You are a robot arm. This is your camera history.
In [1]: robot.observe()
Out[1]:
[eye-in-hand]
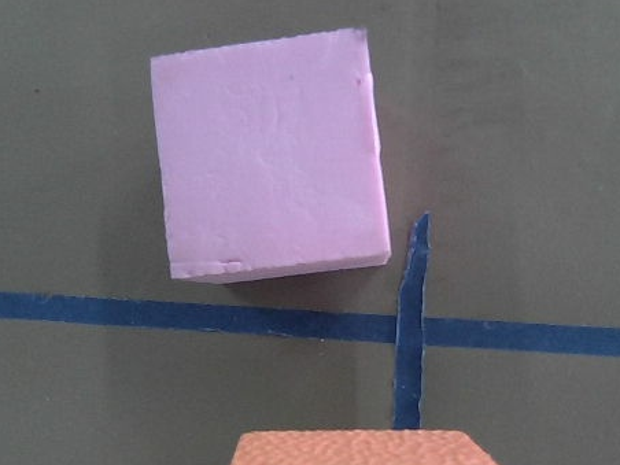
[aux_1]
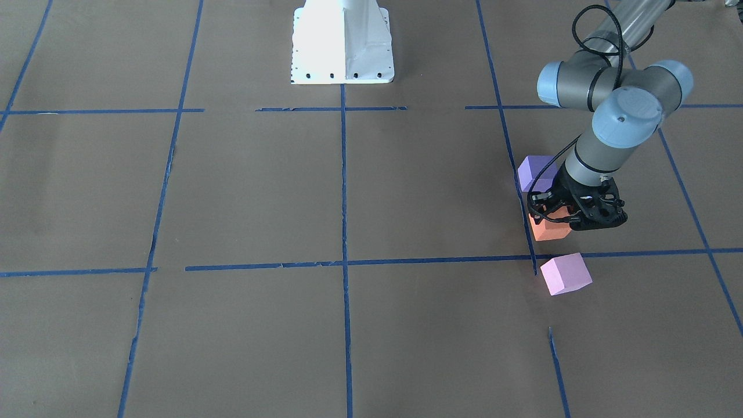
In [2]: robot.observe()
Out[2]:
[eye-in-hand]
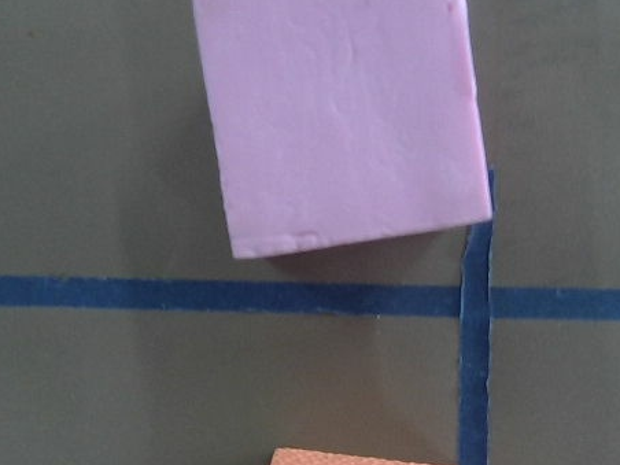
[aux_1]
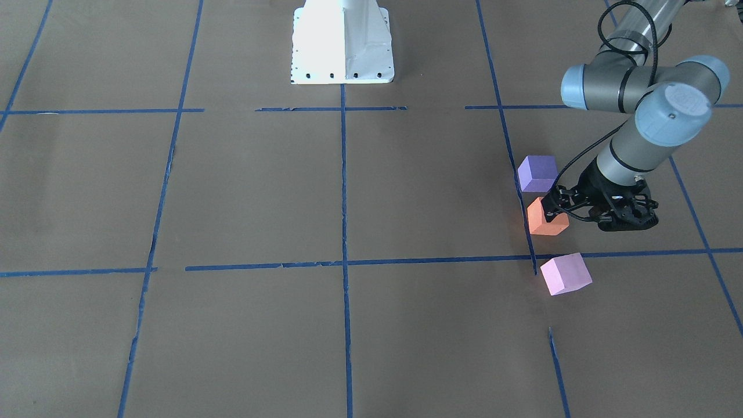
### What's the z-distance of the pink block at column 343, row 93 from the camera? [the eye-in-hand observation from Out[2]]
~14.4 centimetres

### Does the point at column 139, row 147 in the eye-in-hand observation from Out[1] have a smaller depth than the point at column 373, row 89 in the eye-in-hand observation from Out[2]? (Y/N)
N

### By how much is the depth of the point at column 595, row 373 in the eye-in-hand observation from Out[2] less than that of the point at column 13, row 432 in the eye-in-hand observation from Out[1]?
3.0 centimetres

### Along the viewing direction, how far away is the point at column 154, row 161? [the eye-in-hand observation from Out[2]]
~20.5 centimetres

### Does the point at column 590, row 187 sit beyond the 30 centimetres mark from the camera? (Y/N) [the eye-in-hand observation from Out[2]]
N

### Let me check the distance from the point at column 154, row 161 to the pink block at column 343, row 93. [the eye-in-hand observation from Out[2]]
~8.4 centimetres

